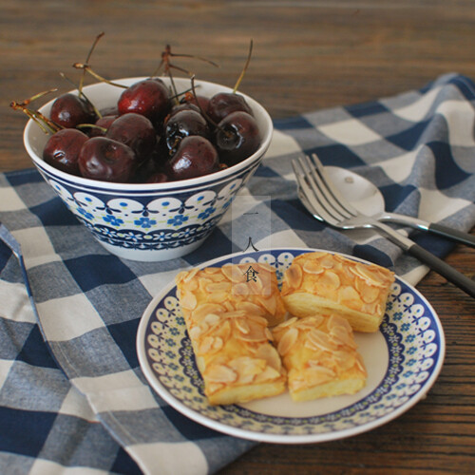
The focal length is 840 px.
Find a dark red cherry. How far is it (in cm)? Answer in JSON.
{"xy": [106, 160], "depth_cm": 43.4}
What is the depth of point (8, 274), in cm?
48.4
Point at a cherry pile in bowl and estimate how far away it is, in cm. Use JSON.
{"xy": [151, 134], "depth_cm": 45.6}
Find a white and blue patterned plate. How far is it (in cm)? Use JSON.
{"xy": [285, 417], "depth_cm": 38.1}
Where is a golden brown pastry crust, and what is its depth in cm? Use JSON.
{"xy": [233, 332], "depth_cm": 39.6}
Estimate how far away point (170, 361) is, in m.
0.403
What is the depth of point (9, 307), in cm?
45.6
